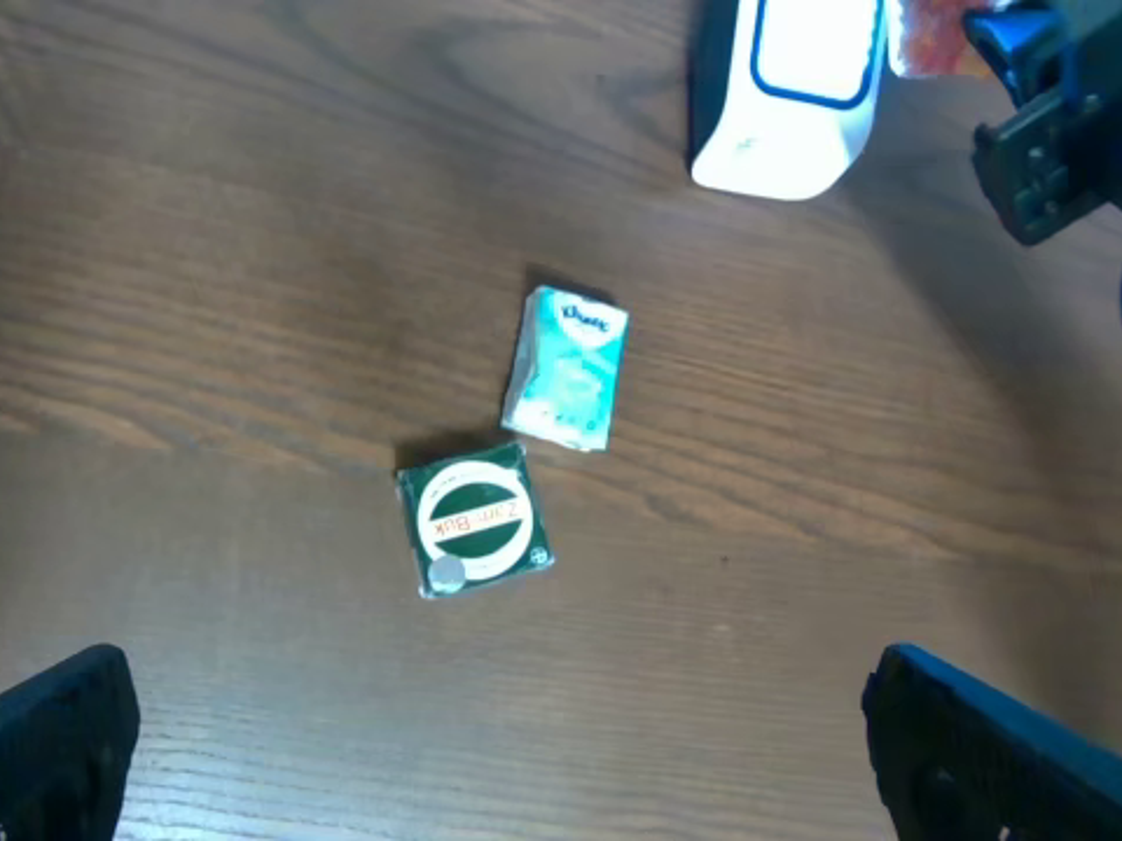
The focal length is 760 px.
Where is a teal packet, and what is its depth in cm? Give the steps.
Pixel: (569, 351)
Endpoints: (553, 439), (583, 297)
Apparent size = √((583 - 553)² + (439 - 297)²) = 145 px
True size ≈ 7.5 cm
Depth = focal length · true size / apparent size = 760 · 7.5 / 145 = 39.3 cm
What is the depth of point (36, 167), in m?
0.372
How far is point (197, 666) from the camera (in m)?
0.347
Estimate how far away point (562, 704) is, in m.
0.380
